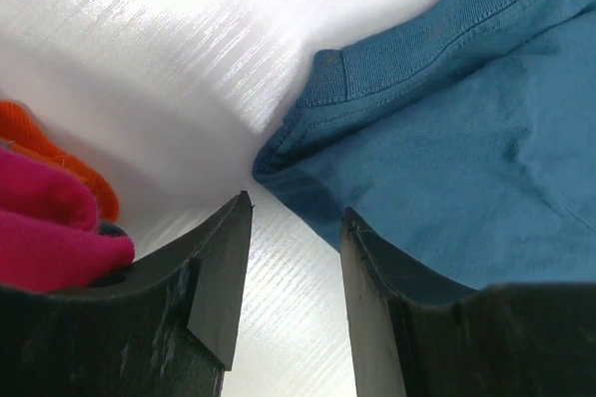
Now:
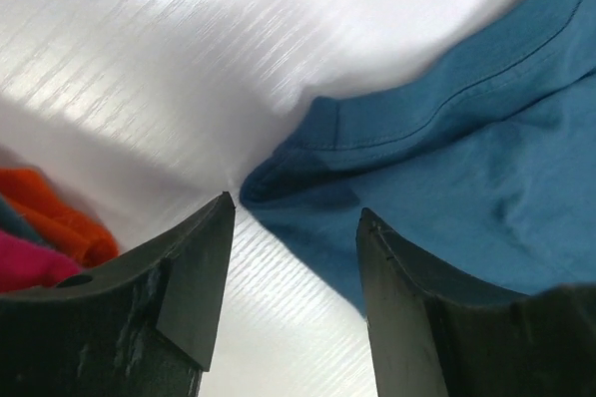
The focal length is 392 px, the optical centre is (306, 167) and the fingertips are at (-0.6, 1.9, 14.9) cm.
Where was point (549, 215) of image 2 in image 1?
[558, 157]
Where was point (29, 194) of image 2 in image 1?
[14, 128]
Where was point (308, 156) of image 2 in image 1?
[319, 113]
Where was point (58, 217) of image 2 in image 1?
[50, 157]
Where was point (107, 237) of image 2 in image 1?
[104, 183]
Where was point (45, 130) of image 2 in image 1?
[30, 58]
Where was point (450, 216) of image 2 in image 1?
[463, 159]
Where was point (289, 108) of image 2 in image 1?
[293, 66]
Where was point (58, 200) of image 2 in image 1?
[48, 140]
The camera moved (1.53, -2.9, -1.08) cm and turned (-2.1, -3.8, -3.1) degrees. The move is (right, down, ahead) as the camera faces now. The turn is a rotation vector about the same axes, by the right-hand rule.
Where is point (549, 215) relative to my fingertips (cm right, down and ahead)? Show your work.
Match in image 1: (558, 157)
Lens distortion: small
Corrected for the turn = (558, 157) rotated by (2.1, 3.8, 3.1) degrees = (597, 157)
Disparity in y = 157 − 215 = -58 px
Pixels from centre = 157 − 167 = -10 px
Depth = (focal length × move down − pixels from centre × move ahead) / disparity = (392 × (-2.9) − (-10) × (-1.08)) / (-58) = (-1136.8 − 10.8) / (-58) = -1147.6 / (-58) = 19.8 cm
Right of the camera = (x − centre x) × depth / focal length = (549 − 306) × 19.8 / 392 = 12.3 cm
Down from the camera = (y − centre y) × depth / focal length = (215 − 167) × 19.8 / 392 = 2.4 cm
From the fingertips = (right, down, depth) − fingertips = (12.3, 2.4, 19.8) − (-0.6, 1.9, 14.9) = (12.9, 0.5, 4.9) cm
Would closing now pinch that exact spot? no
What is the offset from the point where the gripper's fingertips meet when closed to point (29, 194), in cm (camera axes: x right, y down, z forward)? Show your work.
Match in image 1: (14, 128)
Lens distortion: small
Corrected for the turn = (14, 128) rotated by (2.1, 3.8, 3.1) degrees = (54, 101)
Disparity in y = 101 − 194 = -93 px
Pixels from centre = 101 − 167 = -66 px
Depth = (focal length × move down − pixels from centre × move ahead) / disparity = (392 × (-2.9) − (-66) × (-1.08)) / (-93) = (-1136.8 − 71.28) / (-93) = -1208.08 / (-93) = 13.0 cm
Right of the camera = (x − centre x) × depth / focal length = (29 − 306) × 13.0 / 392 = -9.2 cm
Down from the camera = (y − centre y) × depth / focal length = (194 − 167) × 13.0 / 392 = 0.9 cm
From the fingertips = (right, down, depth) − fingertips = (-9.2, 0.9, 13.0) − (-0.6, 1.9, 14.9) = (-8.6, -1.0, -1.9) cm
Would closing now pinch that exact spot? no
